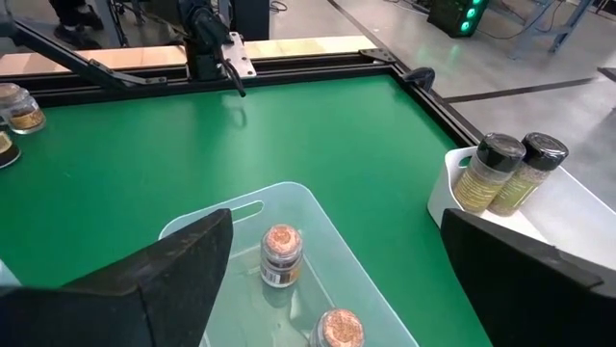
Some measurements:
Looking through the camera, the surface at 250,90 is about five hundred sixty-nine millimetres away.
Of the surface at 261,16 and the surface at 218,249, the one with the larger depth is the surface at 261,16.
For the surface at 602,239 versus the surface at 472,37, closer to the camera is the surface at 602,239.
The range from the camera to the surface at 404,195 is four hundred twenty-one millimetres.
The surface at 300,325 and the surface at 218,249 sit about two hundred thirty-nine millimetres from each other.
The distance between the lens and the surface at 300,325 is two hundred ninety-three millimetres.
